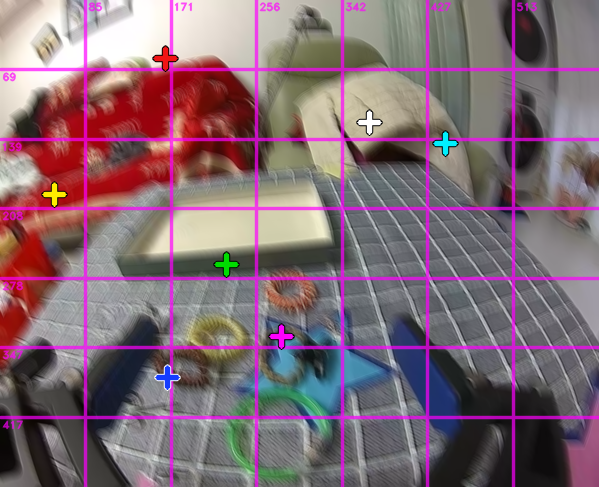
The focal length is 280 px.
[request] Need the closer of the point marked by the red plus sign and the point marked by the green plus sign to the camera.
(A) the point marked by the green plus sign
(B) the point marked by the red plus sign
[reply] (A) the point marked by the green plus sign
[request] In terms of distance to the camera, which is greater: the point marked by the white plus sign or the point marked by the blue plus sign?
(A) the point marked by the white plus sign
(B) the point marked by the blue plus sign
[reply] (A) the point marked by the white plus sign
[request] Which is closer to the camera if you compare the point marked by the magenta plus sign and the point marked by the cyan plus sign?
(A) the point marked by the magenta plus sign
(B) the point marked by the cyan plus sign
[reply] (A) the point marked by the magenta plus sign
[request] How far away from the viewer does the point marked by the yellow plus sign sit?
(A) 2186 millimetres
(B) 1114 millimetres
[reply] (B) 1114 millimetres
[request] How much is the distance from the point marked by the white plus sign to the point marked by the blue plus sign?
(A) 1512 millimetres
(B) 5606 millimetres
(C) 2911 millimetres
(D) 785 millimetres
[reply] (D) 785 millimetres
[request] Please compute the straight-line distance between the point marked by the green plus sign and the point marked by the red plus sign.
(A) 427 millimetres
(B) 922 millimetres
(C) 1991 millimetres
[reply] (C) 1991 millimetres
